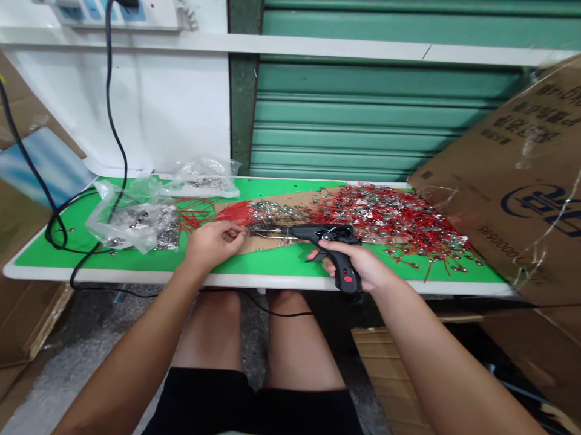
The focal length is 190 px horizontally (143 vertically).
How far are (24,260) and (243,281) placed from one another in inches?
33.90

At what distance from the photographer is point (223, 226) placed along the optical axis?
0.33m

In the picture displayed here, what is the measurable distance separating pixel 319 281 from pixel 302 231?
0.405 feet

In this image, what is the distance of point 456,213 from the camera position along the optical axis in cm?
55.0

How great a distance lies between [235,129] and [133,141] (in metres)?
0.28

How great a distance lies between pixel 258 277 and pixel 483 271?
1.467 feet

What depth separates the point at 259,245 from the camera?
0.38 metres

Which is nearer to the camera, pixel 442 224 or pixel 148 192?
pixel 148 192

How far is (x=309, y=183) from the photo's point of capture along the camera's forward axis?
0.58 metres

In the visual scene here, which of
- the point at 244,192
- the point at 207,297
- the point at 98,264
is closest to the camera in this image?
the point at 98,264

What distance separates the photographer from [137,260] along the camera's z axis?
0.30 metres

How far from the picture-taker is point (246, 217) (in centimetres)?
42.4

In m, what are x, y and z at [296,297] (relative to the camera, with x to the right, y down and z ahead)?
(0.011, 0.276, 0.502)

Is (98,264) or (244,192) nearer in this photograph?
(98,264)

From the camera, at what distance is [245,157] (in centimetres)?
52.0

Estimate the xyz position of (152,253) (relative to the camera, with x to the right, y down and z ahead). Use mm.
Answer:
(-271, 96, 323)

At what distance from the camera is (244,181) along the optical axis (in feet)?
1.75

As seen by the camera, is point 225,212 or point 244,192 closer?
point 225,212

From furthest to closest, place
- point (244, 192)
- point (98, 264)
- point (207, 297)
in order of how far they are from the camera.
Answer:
point (244, 192) > point (207, 297) > point (98, 264)

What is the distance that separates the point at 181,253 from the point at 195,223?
0.10 m

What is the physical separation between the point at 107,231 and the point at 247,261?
0.788 feet

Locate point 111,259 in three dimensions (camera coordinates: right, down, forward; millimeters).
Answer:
(-343, 109, 292)

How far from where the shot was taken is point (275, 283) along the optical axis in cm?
33.8
